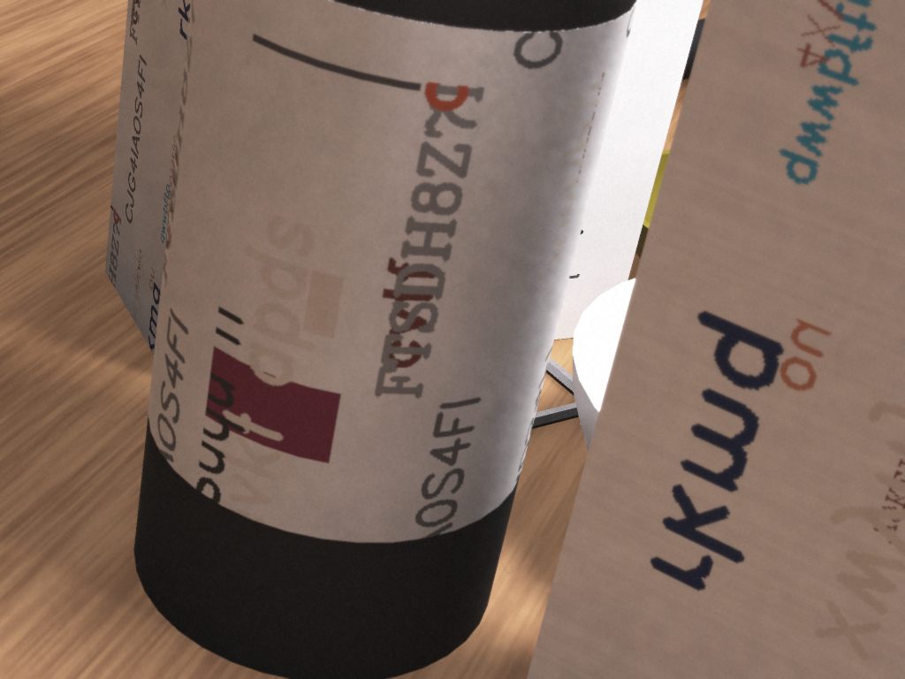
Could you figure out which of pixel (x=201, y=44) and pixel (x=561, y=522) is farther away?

pixel (x=561, y=522)

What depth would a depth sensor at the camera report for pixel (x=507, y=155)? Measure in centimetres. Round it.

30 cm

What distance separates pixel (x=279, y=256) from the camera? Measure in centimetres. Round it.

31 cm

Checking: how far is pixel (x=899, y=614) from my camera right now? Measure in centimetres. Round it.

28 cm

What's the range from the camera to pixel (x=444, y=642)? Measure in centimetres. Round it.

37 cm

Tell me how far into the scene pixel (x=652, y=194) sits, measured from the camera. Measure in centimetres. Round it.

59 cm

